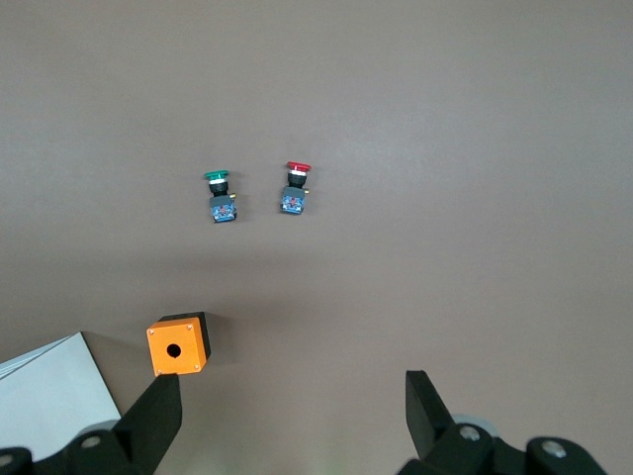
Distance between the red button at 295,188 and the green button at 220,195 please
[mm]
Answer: 118
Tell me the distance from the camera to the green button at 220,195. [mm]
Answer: 596
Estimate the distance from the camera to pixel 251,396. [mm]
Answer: 656
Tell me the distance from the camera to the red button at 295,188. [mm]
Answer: 592
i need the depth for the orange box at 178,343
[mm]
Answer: 577
